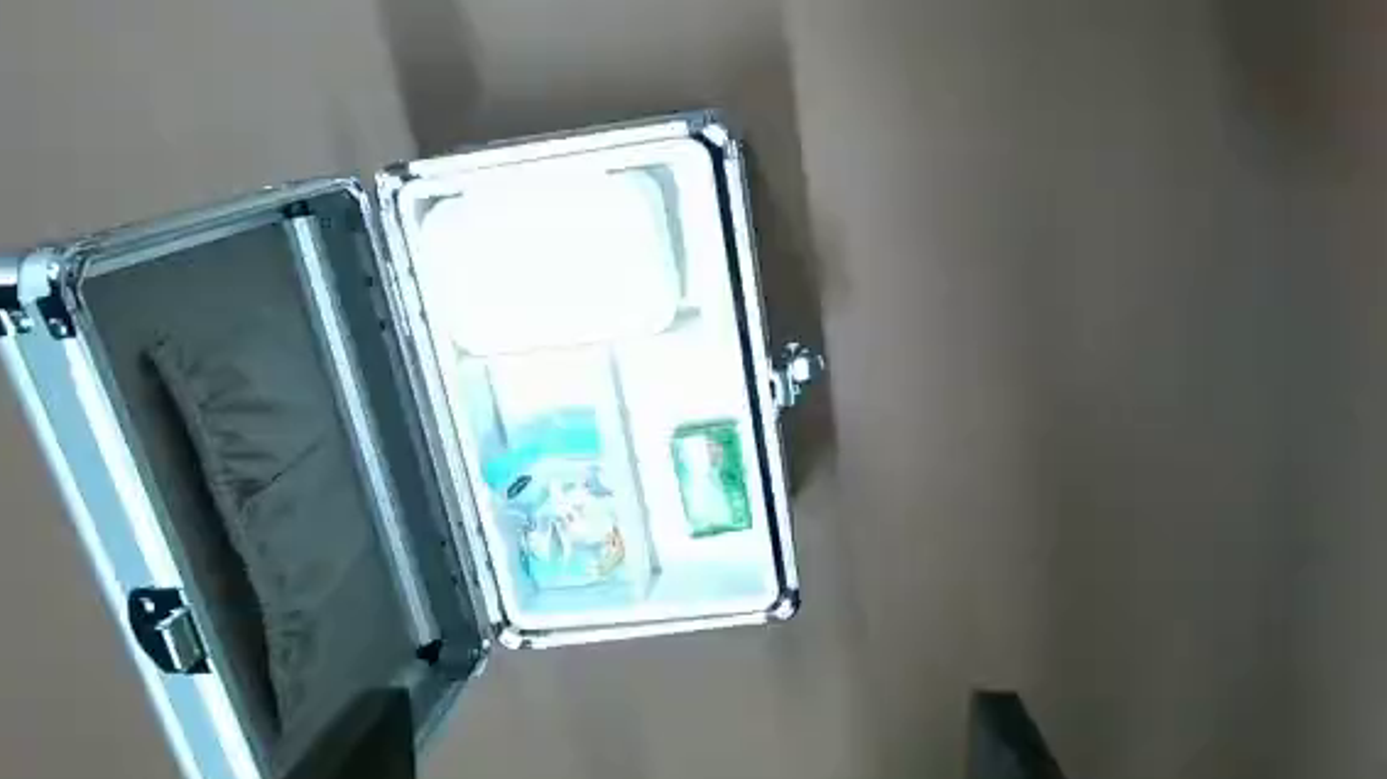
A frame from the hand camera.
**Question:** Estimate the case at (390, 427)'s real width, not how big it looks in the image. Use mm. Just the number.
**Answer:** 278

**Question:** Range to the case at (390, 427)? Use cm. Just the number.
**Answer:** 45.9

